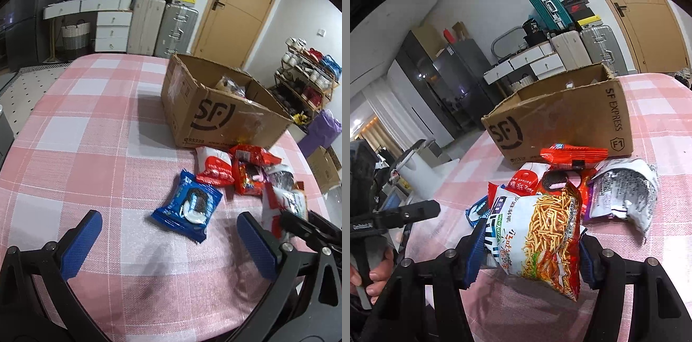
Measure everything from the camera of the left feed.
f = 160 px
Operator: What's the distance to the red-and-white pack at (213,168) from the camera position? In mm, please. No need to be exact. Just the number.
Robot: 231
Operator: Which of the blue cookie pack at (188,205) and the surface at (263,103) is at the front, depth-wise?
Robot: blue cookie pack at (188,205)
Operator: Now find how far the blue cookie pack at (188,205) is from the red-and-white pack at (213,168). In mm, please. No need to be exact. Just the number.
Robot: 74
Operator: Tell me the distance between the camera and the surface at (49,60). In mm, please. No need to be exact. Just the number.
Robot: 1269
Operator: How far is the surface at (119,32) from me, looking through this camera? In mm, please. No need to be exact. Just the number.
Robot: 1215
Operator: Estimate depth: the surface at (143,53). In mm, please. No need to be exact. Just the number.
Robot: 1512
